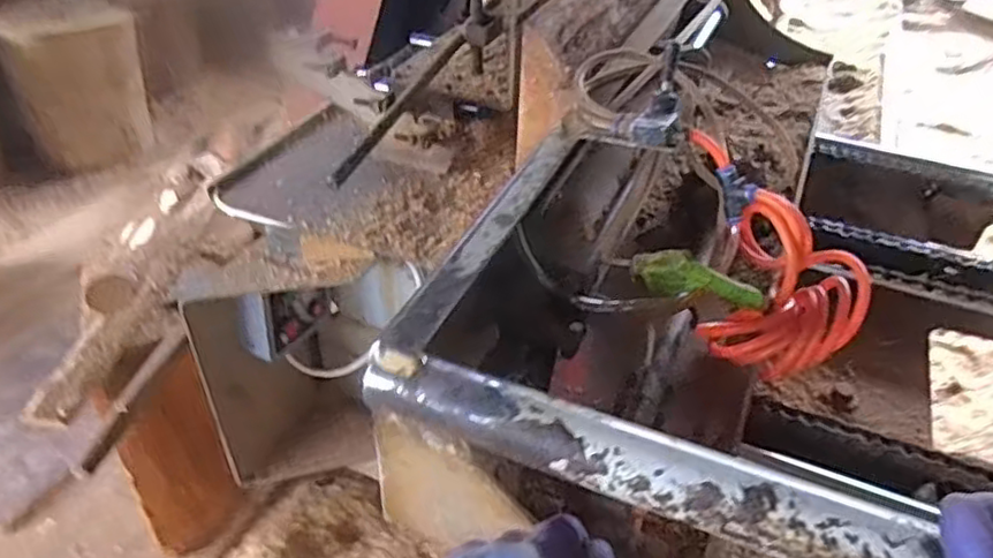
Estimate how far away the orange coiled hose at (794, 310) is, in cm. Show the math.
Edge pixels: (688, 138), (872, 288)
Real size ≈ 24.8 cm
Size in pixels = √((872 - 688)² + (288 - 138)²) = 237 px
Focal length ≈ 720 px
Distance = focal length × real size / size in pixels = 720 × 24.8 / 237 = 75.3 cm
